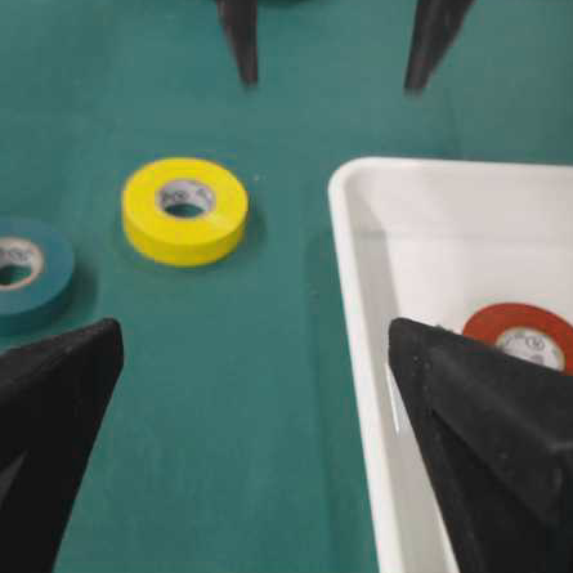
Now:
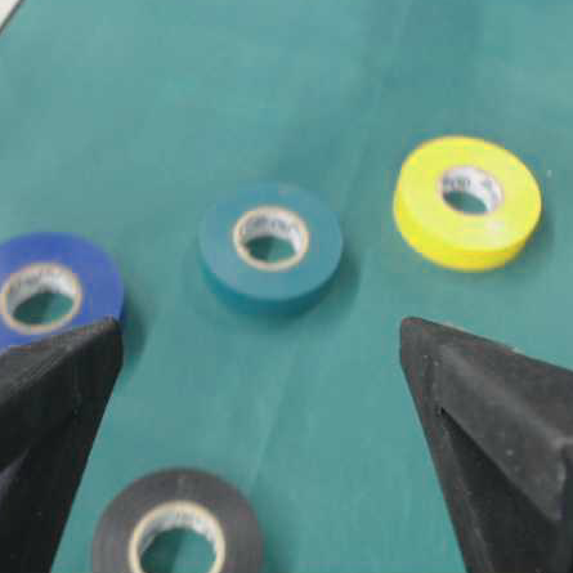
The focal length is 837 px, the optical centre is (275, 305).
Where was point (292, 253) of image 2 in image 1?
[29, 273]
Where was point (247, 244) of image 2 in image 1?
out of view
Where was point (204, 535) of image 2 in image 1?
out of view
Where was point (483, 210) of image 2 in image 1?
[201, 214]
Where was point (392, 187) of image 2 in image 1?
[119, 207]
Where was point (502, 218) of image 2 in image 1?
[217, 217]
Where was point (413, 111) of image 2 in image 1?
[133, 142]
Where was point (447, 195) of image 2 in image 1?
[169, 207]
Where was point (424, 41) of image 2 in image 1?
[136, 84]
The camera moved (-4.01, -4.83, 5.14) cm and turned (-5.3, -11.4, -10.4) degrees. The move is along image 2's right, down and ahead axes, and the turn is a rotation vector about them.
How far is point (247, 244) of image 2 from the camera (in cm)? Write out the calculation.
Same point in image 1: out of view, so can't triangulate
Depth ≈ 41.8 cm
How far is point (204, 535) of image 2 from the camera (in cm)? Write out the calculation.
Same point in image 1: out of view, so can't triangulate
Depth ≈ 33.8 cm
